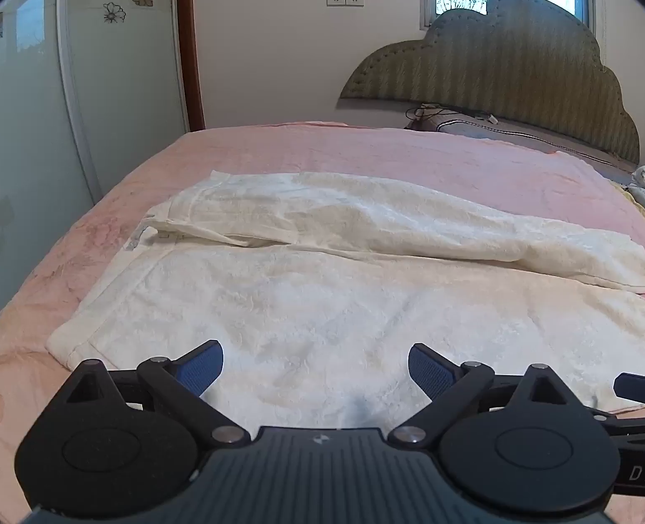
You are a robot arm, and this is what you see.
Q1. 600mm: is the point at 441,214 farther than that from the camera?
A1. No.

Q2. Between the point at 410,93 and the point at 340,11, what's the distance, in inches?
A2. 21.1in.

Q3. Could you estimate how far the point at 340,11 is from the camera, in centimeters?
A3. 111.6cm.

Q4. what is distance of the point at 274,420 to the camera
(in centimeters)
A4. 18.0cm.

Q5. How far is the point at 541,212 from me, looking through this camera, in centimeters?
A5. 42.9cm.

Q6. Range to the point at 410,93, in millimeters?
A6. 1291mm.

